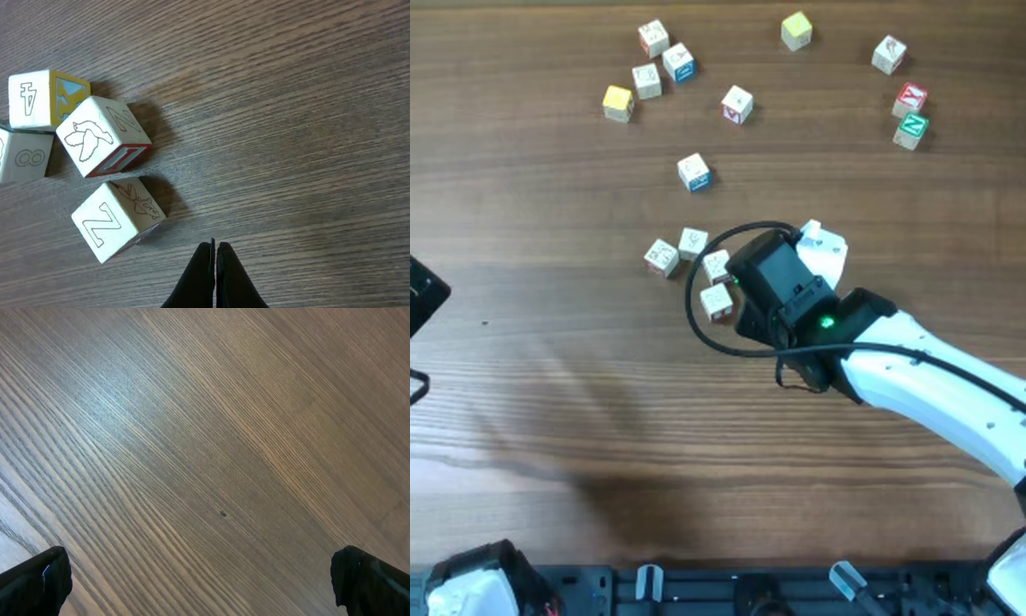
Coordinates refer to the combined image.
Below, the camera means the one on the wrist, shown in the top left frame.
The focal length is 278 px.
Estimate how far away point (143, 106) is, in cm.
16.0
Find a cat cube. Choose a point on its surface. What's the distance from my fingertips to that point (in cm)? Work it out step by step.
Where the fingertips would meet: pixel (214, 255), depth ≈ 9.5 cm
Cat cube: pixel (7, 150), depth ≈ 15.4 cm
Forward = object depth - fingertip depth = 15.4 - 9.5 = 5.9 cm
Right of the fingertips ≈ -11.6 cm
Down from the fingertips ≈ -3.7 cm
Total distance = √(forward² + right² + down²) = √(5.9² + (-11.6)² + (-3.7)²) = 13.5 cm
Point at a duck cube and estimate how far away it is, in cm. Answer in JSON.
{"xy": [107, 136], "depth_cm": 13.3}
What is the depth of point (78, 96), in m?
0.160
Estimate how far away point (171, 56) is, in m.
0.154
